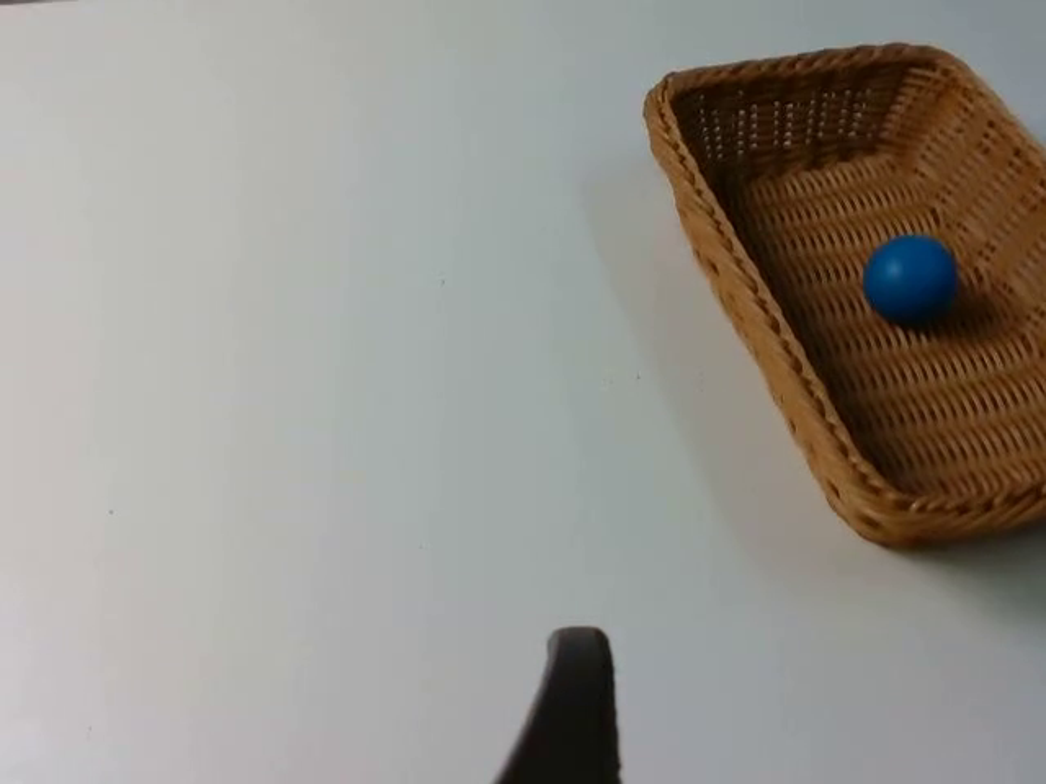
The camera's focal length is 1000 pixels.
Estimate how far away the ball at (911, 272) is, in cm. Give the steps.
Physical size ≈ 4.4 cm
Endpoints: (911, 236), (911, 324)
Apparent size = 324 - 236 = 88 px
Distance from the camera = focal length × physical size / apparent size = 1000 × 4.4 / 88 = 50.0 cm
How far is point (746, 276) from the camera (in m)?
0.470
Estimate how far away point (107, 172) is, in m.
0.594
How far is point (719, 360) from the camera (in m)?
0.521
